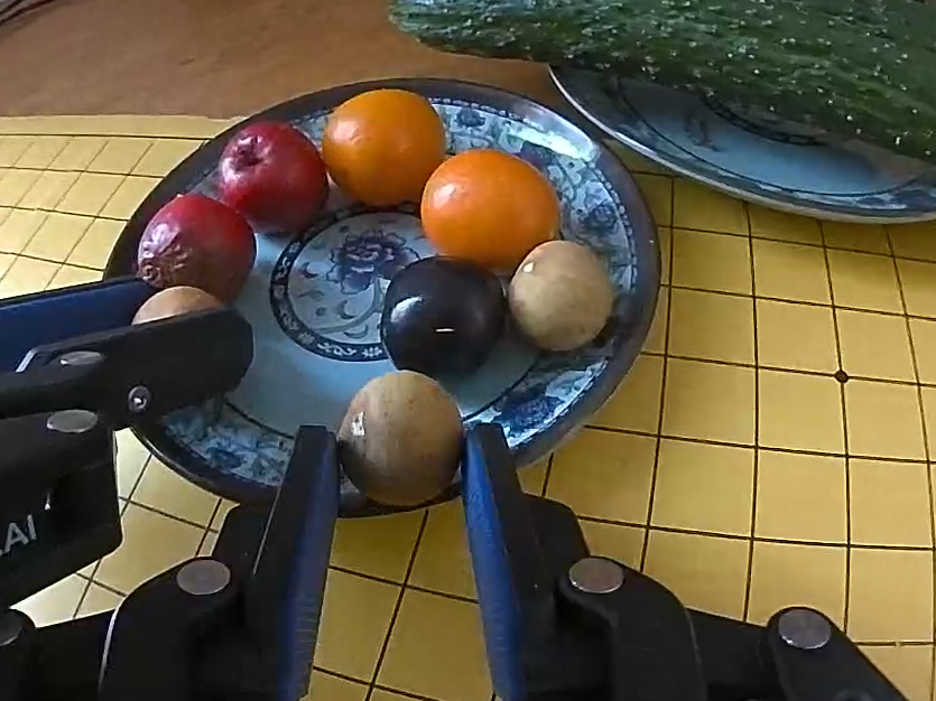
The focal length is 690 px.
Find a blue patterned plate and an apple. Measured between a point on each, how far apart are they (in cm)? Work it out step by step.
Blue patterned plate: pixel (785, 166), depth ≈ 19.0 cm
Apple: pixel (268, 176), depth ≈ 18.3 cm
Offset across the image ≈ 15.5 cm
Depth offset = 19.0 − 18.3 = 0.7 cm
Straight-line distance = √(offset across the image² + depth offset²) = √(15.5² + 0.7²) = 15.5 cm
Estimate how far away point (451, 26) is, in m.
0.212
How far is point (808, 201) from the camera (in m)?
0.160
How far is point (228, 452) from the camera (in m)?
0.149
